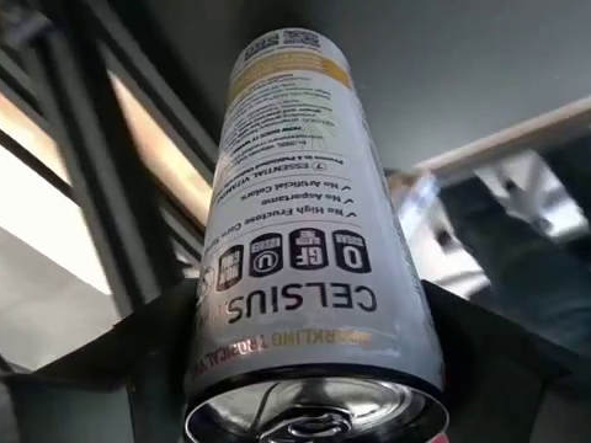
> Quick one: pixel x=223, y=47 or the silver soda can at pixel x=294, y=234, which is farther out from the camera? Reply in plain English.
Comparing pixel x=223, y=47 and the silver soda can at pixel x=294, y=234, the more distant object is pixel x=223, y=47.
> How much farther into the scene does pixel x=110, y=54 lie than pixel x=287, y=350? Reply in plain English.
Behind pixel x=287, y=350, at a greater camera distance, sits pixel x=110, y=54, by 115 millimetres.
> What is the distance between the camera and pixel x=303, y=330? Reply in plain English.
The camera is separated from pixel x=303, y=330 by 71 millimetres.
> What is the distance between the camera and pixel x=559, y=97? Reply in plain English.
Relative to the camera, pixel x=559, y=97 sits at a depth of 244 millimetres.
> Which of these is closer to the viewer: pixel x=20, y=25 or pixel x=265, y=198? Reply in plain English.
Pixel x=20, y=25 and pixel x=265, y=198 differ in depth, and the closer of them is pixel x=265, y=198.
> What's the length of the vector from pixel x=559, y=97 to the silver soda can at pixel x=294, y=234? Reply in plain English.
The silver soda can at pixel x=294, y=234 lies at a distance from pixel x=559, y=97 of about 234 millimetres.
